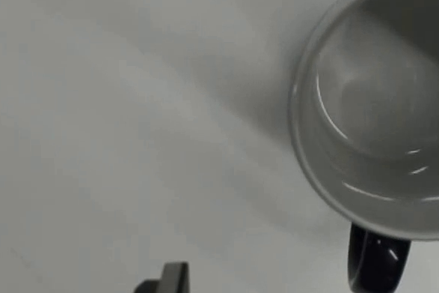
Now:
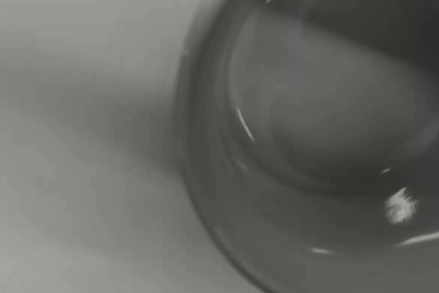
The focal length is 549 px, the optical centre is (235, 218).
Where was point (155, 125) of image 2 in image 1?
[273, 101]
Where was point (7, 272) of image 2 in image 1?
[132, 182]
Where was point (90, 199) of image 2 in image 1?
[209, 144]
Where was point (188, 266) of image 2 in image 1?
[268, 211]
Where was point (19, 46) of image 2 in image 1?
[190, 19]
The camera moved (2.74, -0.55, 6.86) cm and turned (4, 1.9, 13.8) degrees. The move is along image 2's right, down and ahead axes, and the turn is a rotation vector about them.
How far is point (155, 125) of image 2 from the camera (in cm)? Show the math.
Match in image 1: (273, 101)
Lens distortion: small
Without the rotation = (273, 101) rotated by (-4, -1.9, -13.8) degrees = (231, 137)
Shift in x = 231 - 155 = 76 px
Pixels from centre = 231 - 235 = -4 px
Depth = (focal length × move right - pixels from centre × move ahead) / shift = (549 × 2.74 - (-4) × 6.86) / 76 = (1504.26 - (-27.44)) / 76 = 1531.7 / 76 = 20.2 cm
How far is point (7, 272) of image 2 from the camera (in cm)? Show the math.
Match in image 1: (132, 182)
Lens distortion: small
Without the rotation = (132, 182) rotated by (-4, -1.9, -13.8) degrees = (112, 248)
Shift in x = 112 - 7 = 105 px
Pixels from centre = 112 - 235 = -123 px
Depth = (focal length × move right - pixels from centre × move ahead) / shift = (549 × 2.74 - (-123) × 6.86) / 105 = (1504.26 - (-843.78)) / 105 = 2348.04 / 105 = 22.4 cm
